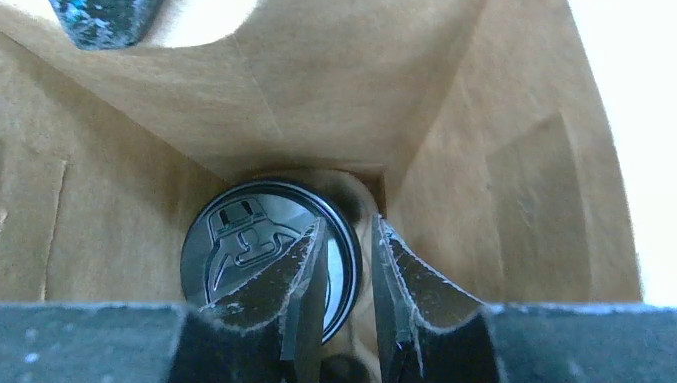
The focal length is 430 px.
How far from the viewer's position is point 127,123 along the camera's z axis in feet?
0.44

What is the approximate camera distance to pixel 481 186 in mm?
123

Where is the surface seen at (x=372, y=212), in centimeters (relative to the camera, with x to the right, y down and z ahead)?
(1.6, 0.9, 19.7)

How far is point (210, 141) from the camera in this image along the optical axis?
0.15m

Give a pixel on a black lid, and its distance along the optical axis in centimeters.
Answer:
(243, 239), 17.2 centimeters

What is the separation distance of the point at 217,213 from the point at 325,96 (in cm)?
7.5

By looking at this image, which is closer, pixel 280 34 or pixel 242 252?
pixel 280 34

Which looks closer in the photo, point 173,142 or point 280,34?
point 280,34

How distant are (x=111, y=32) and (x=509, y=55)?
3.32 inches

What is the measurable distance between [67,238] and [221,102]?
0.06m

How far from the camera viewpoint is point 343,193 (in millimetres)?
191

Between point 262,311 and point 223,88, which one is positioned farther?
point 223,88

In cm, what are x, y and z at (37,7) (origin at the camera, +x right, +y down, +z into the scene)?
(-6.2, -3.8, 9.0)

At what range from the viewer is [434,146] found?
142mm

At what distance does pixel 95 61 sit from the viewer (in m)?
0.10

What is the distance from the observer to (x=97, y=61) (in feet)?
0.34

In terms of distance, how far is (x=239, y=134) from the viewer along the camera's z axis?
148 mm

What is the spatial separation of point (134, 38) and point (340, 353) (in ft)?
0.58
